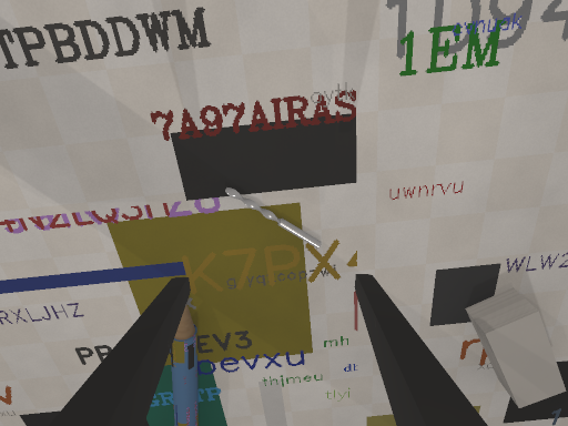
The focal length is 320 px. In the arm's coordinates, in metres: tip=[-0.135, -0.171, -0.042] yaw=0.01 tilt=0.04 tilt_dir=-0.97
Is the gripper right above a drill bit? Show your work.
Drill bit: pixel (273, 216)
Spot straight below the gripper: (272, 219)
Gap right in the picture ≈ 0.000 m
Gap up in the picture ≈ 0.003 m
Picture right, in the arm's axes = (cos(yaw), sin(yaw)) = (cos(0.01), sin(0.01)) = (1.000, 0.010)
Picture up, in the arm's axes = (-sin(yaw), cos(yaw)) = (-0.010, 1.000)
Move = gap right × picture right + gap up × picture up = 0.000 × (1.000, 0.010) + 0.003 × (-0.010, 1.000) = (0.000, 0.003) m
New position = tip + move = (-0.135, -0.171) + (0.000, 0.003) = (-0.135, -0.168) m
Distance to move = √(0.000² + 0.003²) = 0.003 m
Lined up (within 0.02 m)? 0.003 < 0.02, so yes
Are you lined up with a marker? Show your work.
Marker: pixel (185, 372)
Spot straight below the gripper: (272, 219)
Gap right in the picture ≈ -0.050 m
Gap up in the picture ≈ -0.085 m
Picture right, in the arm's axes = (cos(yaw), sin(yaw)) = (cos(0.01), sin(0.01)) = (1.000, 0.010)
Picture up, in the arm's axes = (-sin(yaw), cos(yaw)) = (-0.010, 1.000)
Move = gap right × picture right + gap up × picture up = -0.050 × (1.000, 0.010) + (-0.085) × (-0.010, 1.000) = (-0.049, -0.086) m
New position = tip + move = (-0.135, -0.171) + (-0.049, -0.086) = (-0.184, -0.257) m
Distance to move = √((-0.049)² + (-0.086)²) = 0.099 m
Lined up (within 0.02 m)? 0.099 ≥ 0.02, so no
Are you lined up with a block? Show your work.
Block: pixel (517, 346)
Spot straight below the gripper: (272, 219)
Gap right in the picture ≈ 0.127 m
Gap up in the picture ≈ -0.068 m
Picture right, in the arm's axes = (cos(yaw), sin(yaw)) = (cos(0.01), sin(0.01)) = (1.000, 0.010)
Picture up, in the arm's axes = (-sin(yaw), cos(yaw)) = (-0.010, 1.000)
Move = gap right × picture right + gap up × picture up = 0.127 × (1.000, 0.010) + (-0.068) × (-0.010, 1.000) = (0.128, -0.067) m
New position = tip + move = (-0.135, -0.171) + (0.128, -0.067) = (-0.007, -0.238) m
Distance to move = √(0.128² + (-0.067)²) = 0.144 m
Lined up (within 0.02 m)? 0.144 ≥ 0.02, so no
